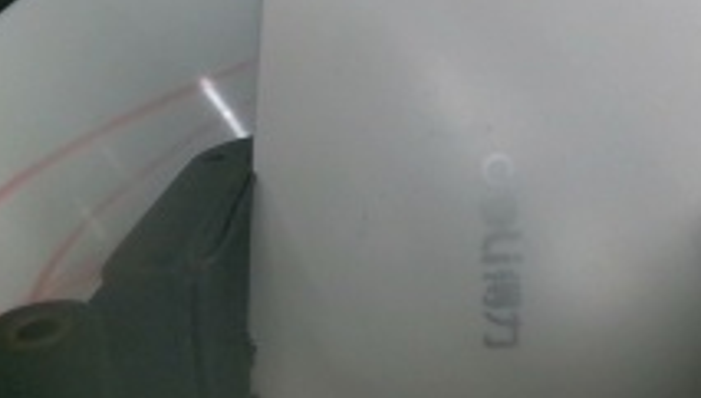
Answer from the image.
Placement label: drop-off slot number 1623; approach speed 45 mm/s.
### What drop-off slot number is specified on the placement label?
Slot number 1623

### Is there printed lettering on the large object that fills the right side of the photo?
Yes, there is printed lettering on that object.

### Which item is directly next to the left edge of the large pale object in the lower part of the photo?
A dark, angular part with a round hole is next to the large pale object.

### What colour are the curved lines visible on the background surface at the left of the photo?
Red

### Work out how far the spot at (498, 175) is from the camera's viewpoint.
Approx. 8.3 centimetres.

